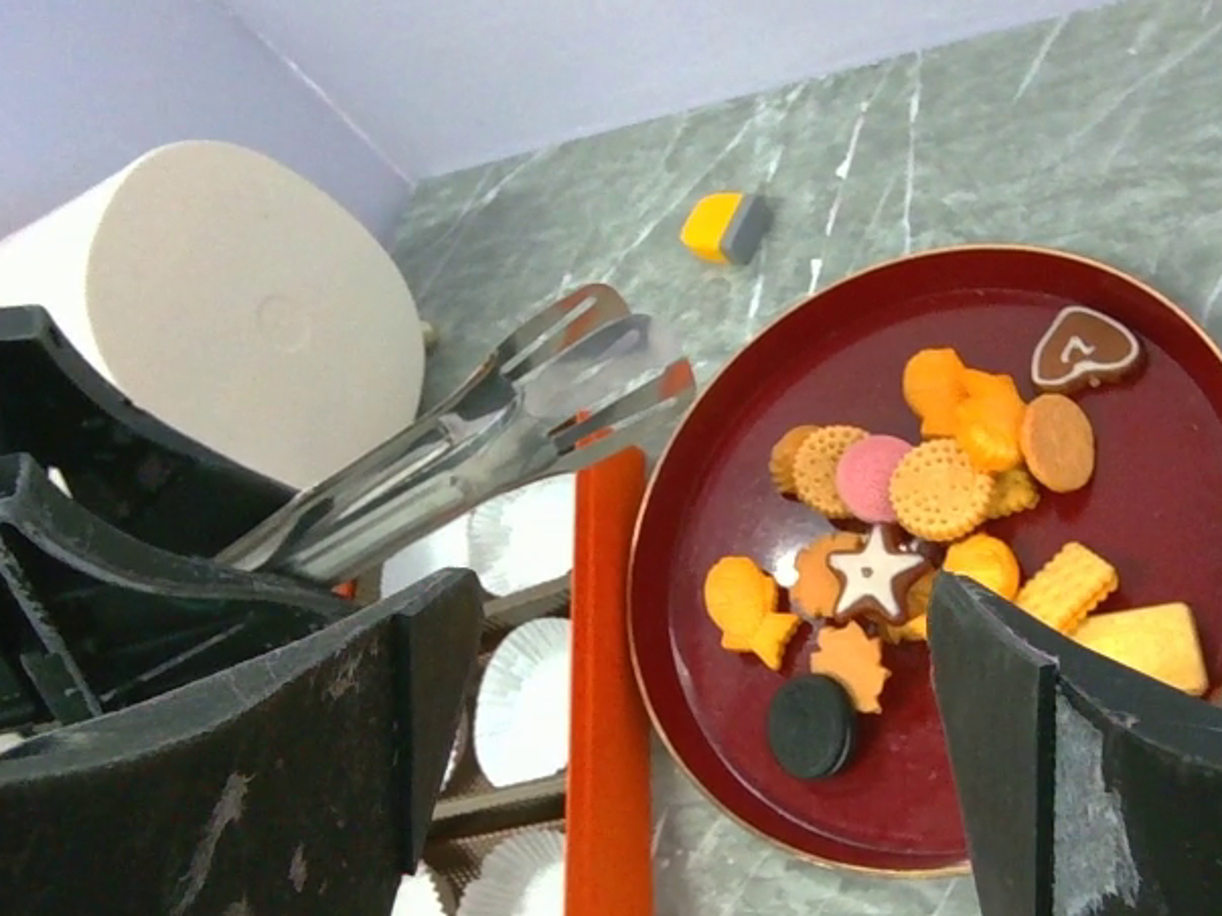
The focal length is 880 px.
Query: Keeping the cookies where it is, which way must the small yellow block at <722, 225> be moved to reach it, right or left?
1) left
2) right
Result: 2
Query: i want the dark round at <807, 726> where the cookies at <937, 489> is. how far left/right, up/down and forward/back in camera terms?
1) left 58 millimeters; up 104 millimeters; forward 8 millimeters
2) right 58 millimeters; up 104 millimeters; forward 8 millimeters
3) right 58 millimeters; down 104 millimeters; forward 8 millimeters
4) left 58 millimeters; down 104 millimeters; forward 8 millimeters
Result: 2
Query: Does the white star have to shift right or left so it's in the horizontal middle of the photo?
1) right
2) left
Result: 2
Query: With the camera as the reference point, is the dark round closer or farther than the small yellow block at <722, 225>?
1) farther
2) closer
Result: 2
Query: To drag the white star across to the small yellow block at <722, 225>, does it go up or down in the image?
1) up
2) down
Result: 1
